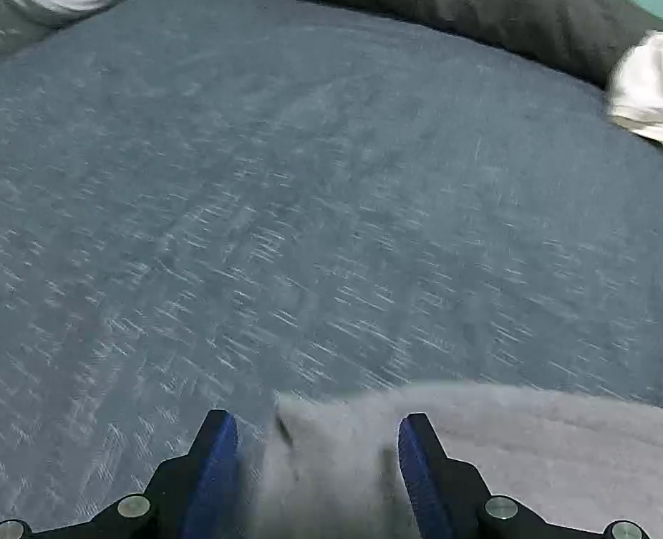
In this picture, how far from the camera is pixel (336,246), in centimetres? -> 24.9cm
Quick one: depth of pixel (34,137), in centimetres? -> 28.9cm
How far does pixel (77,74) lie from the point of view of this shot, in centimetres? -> 36.8cm
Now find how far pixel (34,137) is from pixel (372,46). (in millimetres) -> 373mm
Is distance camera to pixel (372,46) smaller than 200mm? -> no
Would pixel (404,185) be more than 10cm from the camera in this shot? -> yes
